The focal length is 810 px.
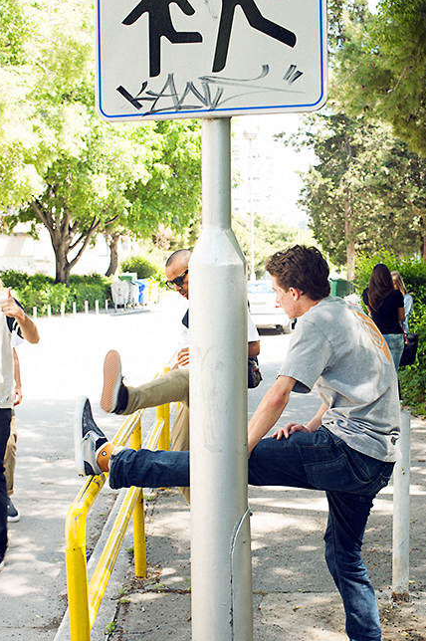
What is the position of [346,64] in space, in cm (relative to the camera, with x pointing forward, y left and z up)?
(952, -158, 302)

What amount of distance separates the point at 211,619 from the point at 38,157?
20.0 meters

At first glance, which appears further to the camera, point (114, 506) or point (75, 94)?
point (75, 94)

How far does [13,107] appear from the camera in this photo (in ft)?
56.9

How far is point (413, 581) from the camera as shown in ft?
15.2

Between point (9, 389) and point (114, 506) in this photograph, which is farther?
point (114, 506)

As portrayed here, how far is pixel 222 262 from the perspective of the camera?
2.43m

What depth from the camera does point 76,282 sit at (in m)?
36.4

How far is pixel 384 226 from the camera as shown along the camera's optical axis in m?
34.5

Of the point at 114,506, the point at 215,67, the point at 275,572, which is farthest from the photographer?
the point at 114,506

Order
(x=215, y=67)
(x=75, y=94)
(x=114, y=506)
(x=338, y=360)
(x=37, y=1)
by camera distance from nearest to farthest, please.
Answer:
(x=215, y=67)
(x=338, y=360)
(x=114, y=506)
(x=37, y=1)
(x=75, y=94)

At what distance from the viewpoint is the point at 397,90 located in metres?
8.89

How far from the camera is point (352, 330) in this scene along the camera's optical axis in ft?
10.5

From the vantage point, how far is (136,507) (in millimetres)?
4699

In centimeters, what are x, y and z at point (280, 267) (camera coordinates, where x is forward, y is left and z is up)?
(336, -28, 22)

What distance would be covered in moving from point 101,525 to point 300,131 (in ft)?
116

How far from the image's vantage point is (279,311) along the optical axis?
20.5 metres

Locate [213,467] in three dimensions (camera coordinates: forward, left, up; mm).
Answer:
(2440, -2, -445)

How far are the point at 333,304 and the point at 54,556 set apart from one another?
3113mm

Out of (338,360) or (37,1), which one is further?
(37,1)

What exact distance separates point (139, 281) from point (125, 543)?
3073cm

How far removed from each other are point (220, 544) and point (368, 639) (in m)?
1.31

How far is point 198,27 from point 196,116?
275mm
